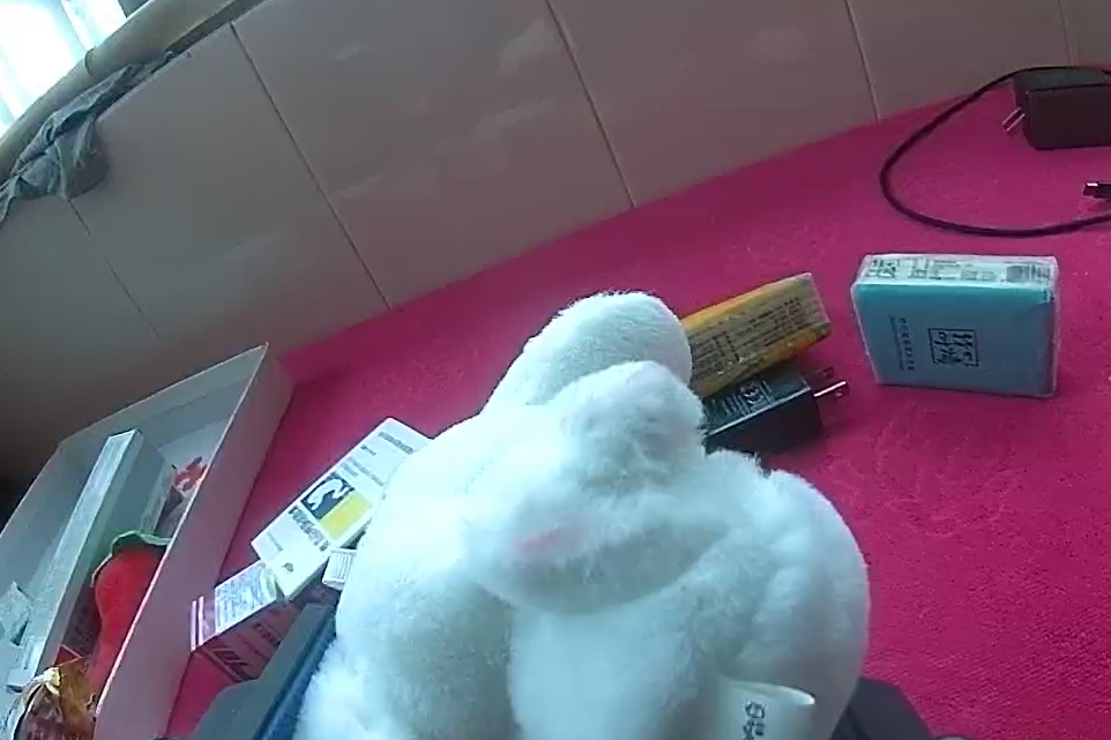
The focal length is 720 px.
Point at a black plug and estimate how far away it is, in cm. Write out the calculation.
Location: (762, 416)
Opposite edges: (760, 376), (788, 448)
Size in the image = sqrt((788 - 760)^2 + (448 - 376)^2) = 77 px
True size: about 2.9 cm
Distance = focal length * true size / size in the image = 720 * 2.9 / 77 = 27.1 cm
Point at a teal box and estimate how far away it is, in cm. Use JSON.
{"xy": [942, 322], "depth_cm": 22.1}
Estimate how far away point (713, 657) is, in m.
0.068
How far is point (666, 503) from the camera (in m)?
0.074
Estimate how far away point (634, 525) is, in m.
0.072
